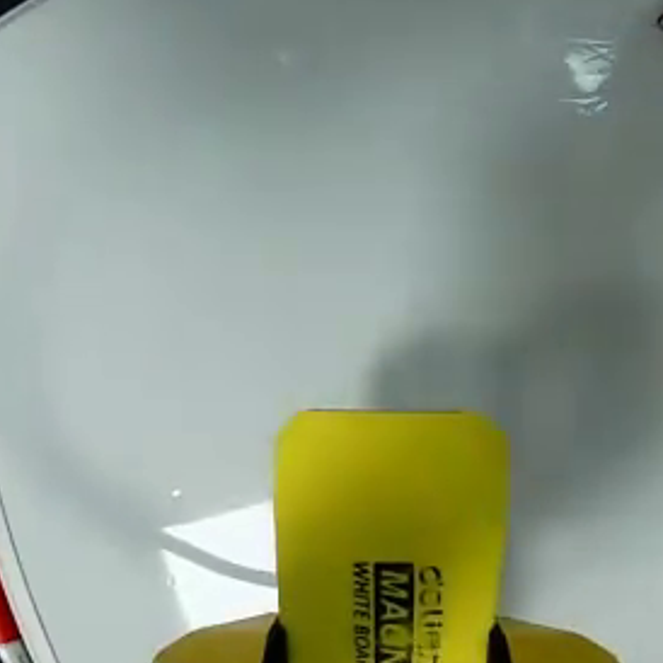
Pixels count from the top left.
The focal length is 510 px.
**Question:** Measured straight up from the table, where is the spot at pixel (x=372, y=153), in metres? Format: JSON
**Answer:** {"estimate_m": 0.000}

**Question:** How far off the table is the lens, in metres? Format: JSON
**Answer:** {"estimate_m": 0.174}

